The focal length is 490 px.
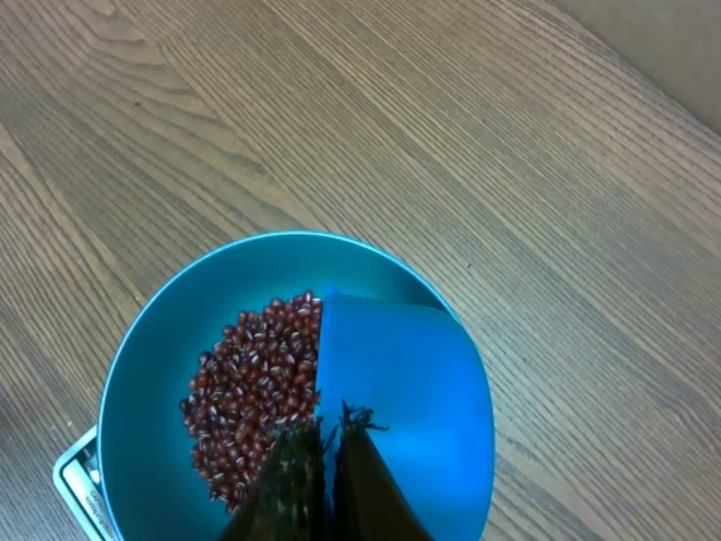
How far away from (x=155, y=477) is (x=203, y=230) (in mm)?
162

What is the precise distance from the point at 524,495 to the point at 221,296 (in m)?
0.213

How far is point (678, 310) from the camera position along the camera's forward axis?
1.058 feet

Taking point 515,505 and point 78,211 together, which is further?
point 78,211

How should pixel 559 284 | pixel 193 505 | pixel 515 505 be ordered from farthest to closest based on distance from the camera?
pixel 559 284 → pixel 515 505 → pixel 193 505

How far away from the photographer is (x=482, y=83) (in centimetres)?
36.0

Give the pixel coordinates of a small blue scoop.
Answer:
[403, 382]

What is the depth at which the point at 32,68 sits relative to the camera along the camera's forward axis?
1.168ft

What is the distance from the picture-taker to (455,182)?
1.119 ft

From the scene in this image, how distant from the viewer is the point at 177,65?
0.359m

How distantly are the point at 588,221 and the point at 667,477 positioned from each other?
0.537ft

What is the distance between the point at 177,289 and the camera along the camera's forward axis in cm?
22.0

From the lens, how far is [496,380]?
310 millimetres

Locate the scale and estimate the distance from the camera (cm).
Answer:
[78,474], 27.6 cm

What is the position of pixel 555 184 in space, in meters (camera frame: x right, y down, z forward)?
(0.134, -0.060, 0.342)

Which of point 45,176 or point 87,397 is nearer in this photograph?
point 87,397

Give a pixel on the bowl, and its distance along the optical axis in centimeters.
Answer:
(146, 392), 22.8 centimeters

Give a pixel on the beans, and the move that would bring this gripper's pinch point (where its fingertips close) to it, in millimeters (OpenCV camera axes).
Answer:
(254, 394), offset (-51, 30, 158)

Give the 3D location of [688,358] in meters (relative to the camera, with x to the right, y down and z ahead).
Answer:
(0.206, 0.055, 0.315)

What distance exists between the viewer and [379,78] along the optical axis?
35.9 cm

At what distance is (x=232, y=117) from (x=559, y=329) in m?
0.268
